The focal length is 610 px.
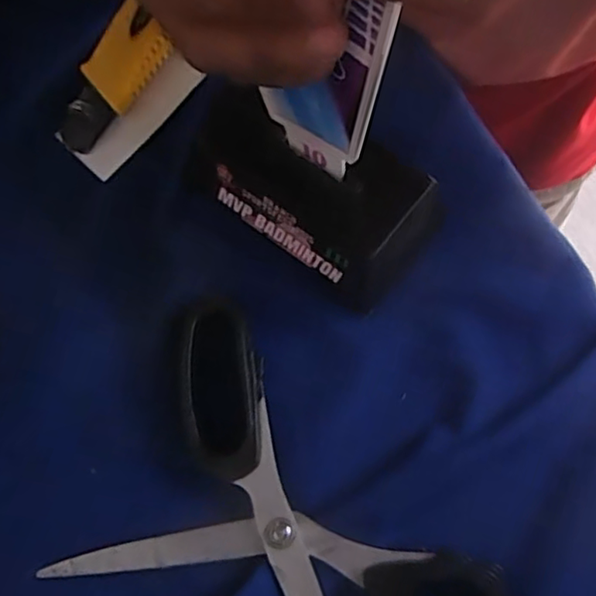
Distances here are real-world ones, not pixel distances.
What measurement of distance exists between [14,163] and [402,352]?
0.227m

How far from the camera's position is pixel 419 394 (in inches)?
11.30

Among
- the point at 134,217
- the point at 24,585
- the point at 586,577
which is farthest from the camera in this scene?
the point at 134,217

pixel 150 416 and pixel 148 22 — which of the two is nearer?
pixel 150 416

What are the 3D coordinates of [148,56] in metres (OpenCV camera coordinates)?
(-0.076, -0.123, 0.347)

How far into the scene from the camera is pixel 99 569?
276 millimetres

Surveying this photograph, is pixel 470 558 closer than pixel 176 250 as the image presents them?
Yes

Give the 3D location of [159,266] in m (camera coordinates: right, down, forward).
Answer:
(-0.068, -0.014, 0.322)

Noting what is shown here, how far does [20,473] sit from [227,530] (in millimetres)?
105

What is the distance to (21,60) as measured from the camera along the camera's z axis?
0.356 meters

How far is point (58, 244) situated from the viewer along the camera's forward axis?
33.6cm

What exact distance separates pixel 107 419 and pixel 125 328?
0.152 feet

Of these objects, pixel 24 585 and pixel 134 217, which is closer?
pixel 24 585

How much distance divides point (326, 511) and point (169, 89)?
0.772 ft

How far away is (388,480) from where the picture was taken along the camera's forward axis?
0.274 m

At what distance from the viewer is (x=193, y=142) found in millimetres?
340

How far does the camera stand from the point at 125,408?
11.86 inches

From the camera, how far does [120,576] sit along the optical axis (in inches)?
10.78

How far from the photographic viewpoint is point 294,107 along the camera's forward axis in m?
0.273

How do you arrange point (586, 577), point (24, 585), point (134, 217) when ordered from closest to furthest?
point (586, 577)
point (24, 585)
point (134, 217)

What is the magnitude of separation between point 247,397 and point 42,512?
110 mm

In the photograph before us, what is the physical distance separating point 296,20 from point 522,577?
0.238m

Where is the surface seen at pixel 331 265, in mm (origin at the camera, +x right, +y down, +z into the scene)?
(18, -14, 299)
